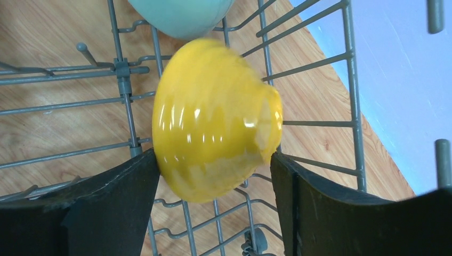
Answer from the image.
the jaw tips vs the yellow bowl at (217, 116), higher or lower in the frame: Lower.
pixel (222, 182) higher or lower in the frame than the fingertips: Lower.
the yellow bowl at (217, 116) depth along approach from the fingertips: 0.6 centimetres.
